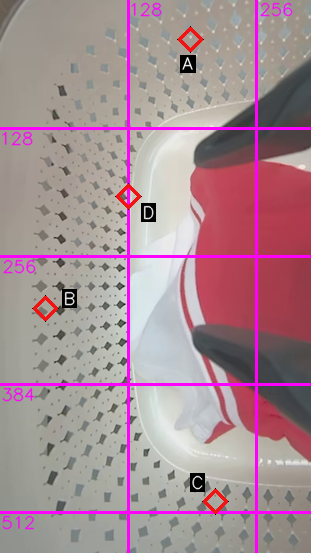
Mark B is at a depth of 0.183 m.
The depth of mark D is 0.241 m.
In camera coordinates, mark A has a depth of 0.171 m.
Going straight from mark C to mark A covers 0.236 m.
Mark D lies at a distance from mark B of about 0.093 m.
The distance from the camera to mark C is 0.225 m.
